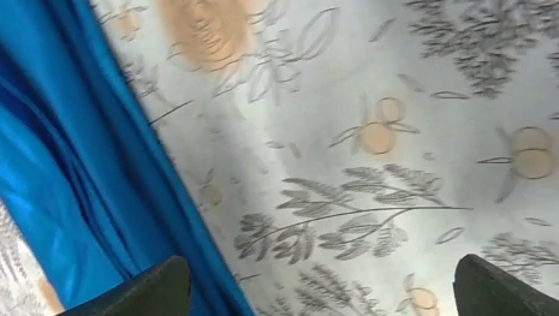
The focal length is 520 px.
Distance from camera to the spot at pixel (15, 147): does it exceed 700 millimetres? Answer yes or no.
No.
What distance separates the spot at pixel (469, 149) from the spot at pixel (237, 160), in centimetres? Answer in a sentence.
As the crow flies, the spot at pixel (469, 149) to the spot at pixel (237, 160) is 9.4 centimetres.
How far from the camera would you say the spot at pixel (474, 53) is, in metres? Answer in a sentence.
The camera sees the spot at pixel (474, 53) at a depth of 0.135 metres.
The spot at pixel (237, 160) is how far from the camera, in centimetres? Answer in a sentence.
Relative to the camera, the spot at pixel (237, 160) sits at a depth of 20.8 centimetres.
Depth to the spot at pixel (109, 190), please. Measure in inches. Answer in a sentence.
The camera sees the spot at pixel (109, 190) at a depth of 9.4 inches.
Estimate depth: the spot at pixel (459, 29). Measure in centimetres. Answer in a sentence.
The range from the camera to the spot at pixel (459, 29) is 13.5 centimetres.
